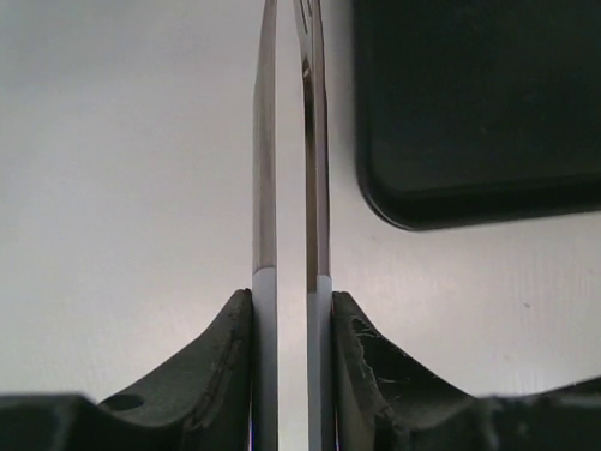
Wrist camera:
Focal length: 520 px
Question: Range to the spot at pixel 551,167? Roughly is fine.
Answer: 12 inches

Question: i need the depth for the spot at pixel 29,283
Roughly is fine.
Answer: 10 inches

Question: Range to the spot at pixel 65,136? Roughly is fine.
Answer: 10 inches

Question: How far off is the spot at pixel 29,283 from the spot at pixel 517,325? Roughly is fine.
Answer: 12 inches

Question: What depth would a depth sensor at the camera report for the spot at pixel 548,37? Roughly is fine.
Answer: 12 inches

